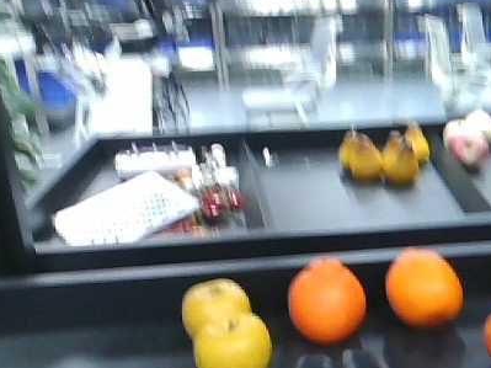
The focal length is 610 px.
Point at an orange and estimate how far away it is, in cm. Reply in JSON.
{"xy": [421, 283], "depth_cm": 72.4}
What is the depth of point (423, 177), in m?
1.352
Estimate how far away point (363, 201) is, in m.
1.216
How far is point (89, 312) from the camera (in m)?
0.769
